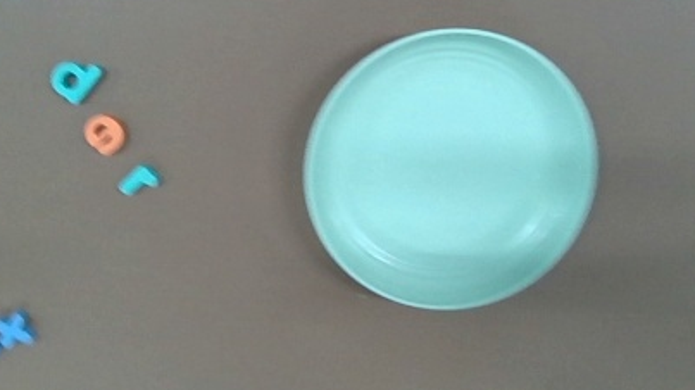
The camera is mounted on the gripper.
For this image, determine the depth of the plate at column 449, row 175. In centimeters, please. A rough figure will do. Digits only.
48
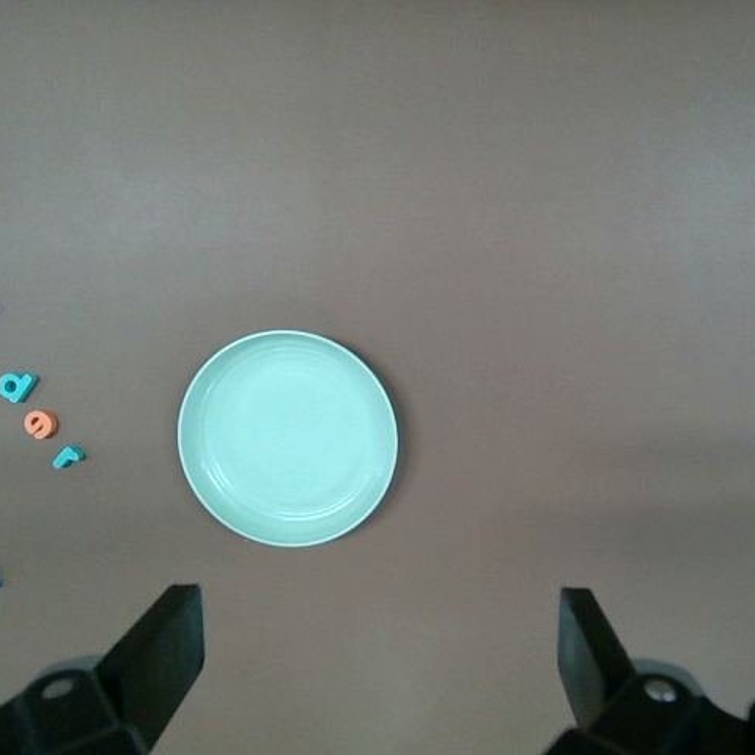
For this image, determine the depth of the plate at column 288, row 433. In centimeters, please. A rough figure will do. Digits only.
56
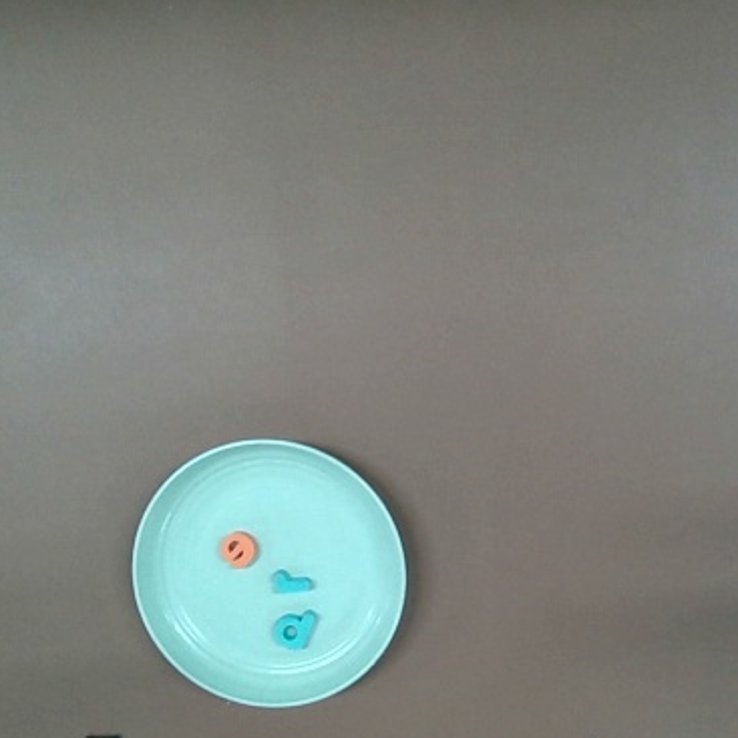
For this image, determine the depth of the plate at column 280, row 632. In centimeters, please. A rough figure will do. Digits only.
58
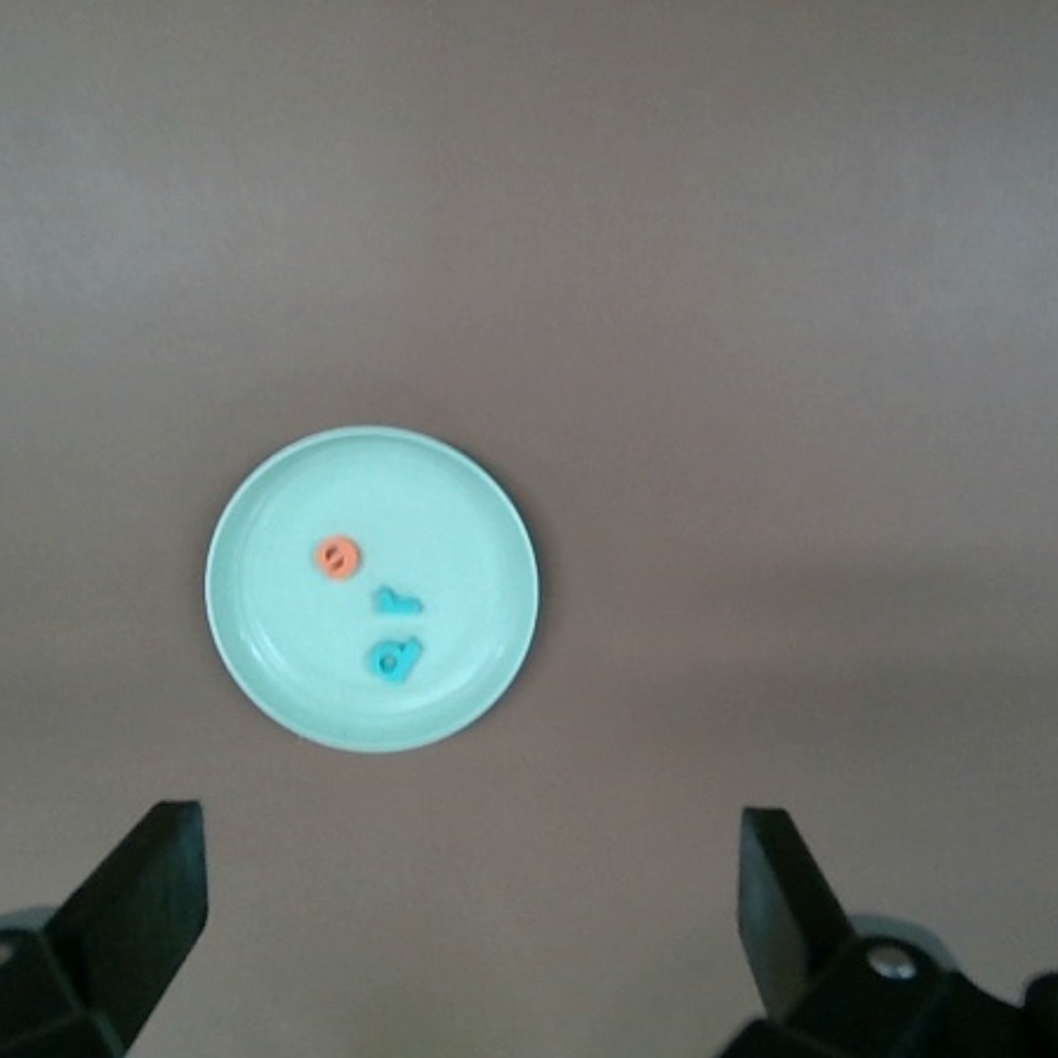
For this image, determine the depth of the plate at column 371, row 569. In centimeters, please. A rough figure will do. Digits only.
56
